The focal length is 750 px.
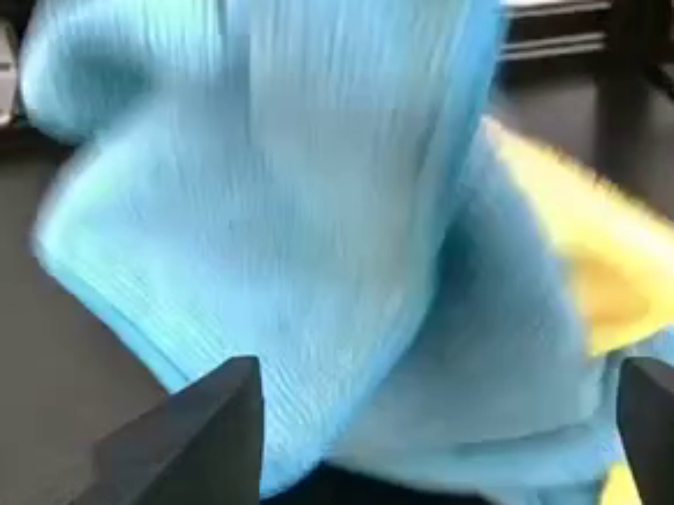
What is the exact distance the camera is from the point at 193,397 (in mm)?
91

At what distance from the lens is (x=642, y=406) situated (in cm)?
9.6

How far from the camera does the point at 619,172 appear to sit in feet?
1.318

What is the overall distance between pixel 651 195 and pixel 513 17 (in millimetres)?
172

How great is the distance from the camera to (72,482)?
0.228 ft

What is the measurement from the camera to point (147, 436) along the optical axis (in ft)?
0.261

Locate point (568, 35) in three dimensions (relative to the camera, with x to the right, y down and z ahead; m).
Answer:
(0.154, -0.144, 0.494)

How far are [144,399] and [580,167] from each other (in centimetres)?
25.6

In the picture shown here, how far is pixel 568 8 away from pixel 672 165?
15.0 centimetres

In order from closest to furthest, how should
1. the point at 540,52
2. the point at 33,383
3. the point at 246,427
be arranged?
1. the point at 246,427
2. the point at 33,383
3. the point at 540,52

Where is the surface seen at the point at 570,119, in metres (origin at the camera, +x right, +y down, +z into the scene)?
(0.140, -0.079, 0.442)

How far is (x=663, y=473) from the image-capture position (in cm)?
9.0

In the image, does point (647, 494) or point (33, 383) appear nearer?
point (647, 494)

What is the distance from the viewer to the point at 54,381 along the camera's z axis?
31.8 centimetres

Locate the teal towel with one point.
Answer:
[323,198]

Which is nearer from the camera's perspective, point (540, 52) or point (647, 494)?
point (647, 494)

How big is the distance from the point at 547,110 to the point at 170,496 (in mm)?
418

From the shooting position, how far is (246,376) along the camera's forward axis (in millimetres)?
97
